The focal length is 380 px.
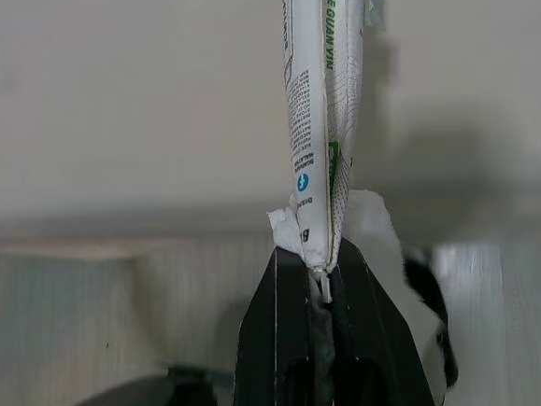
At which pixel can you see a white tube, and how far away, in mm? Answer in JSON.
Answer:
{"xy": [320, 115], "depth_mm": 84}

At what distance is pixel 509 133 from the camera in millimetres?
194

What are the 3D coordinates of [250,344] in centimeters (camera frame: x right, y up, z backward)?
(-0.3, -2.4, -6.6)

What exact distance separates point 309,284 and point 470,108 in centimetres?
17.2

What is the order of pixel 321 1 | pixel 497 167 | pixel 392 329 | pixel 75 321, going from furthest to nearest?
pixel 75 321
pixel 497 167
pixel 321 1
pixel 392 329

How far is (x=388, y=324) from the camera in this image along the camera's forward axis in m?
0.068

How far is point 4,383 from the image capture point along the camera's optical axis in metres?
0.957

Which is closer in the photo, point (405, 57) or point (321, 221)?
point (321, 221)

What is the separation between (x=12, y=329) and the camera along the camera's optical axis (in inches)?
38.51

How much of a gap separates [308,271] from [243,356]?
0.076 feet

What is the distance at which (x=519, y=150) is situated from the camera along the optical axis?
192mm

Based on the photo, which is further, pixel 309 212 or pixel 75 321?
pixel 75 321

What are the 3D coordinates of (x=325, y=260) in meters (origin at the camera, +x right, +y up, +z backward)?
(0.011, -0.012, -0.079)

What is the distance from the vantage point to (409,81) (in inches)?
8.47

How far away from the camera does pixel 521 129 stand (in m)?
0.192

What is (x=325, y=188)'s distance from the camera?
0.264 ft

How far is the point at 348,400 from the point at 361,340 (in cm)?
1.2
